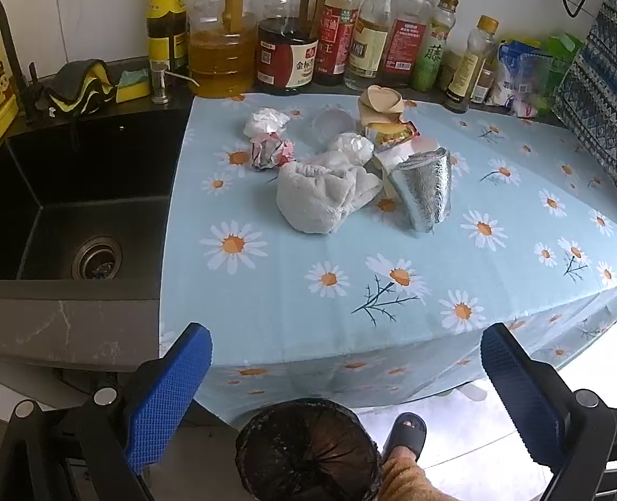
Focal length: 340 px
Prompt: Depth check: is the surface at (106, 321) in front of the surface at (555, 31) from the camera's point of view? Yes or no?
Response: yes

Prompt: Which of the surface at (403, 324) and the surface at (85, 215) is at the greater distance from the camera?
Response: The surface at (85, 215) is deeper.

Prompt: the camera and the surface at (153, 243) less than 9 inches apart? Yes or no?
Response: no

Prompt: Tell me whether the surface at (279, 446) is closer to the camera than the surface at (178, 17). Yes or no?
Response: no

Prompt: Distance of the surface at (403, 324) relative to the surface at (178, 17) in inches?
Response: The distance is about 21.1 inches.

